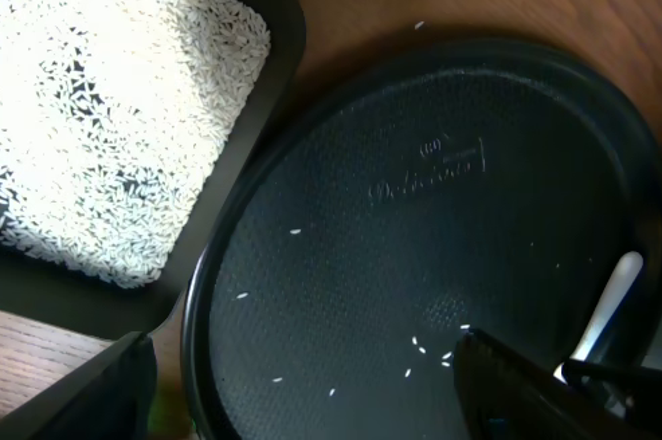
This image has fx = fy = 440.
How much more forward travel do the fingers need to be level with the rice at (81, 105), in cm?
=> About 13.9cm along the axis.
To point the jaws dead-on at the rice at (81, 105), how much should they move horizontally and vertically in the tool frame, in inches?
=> Move the gripper 4.3in left and 0.8in up.
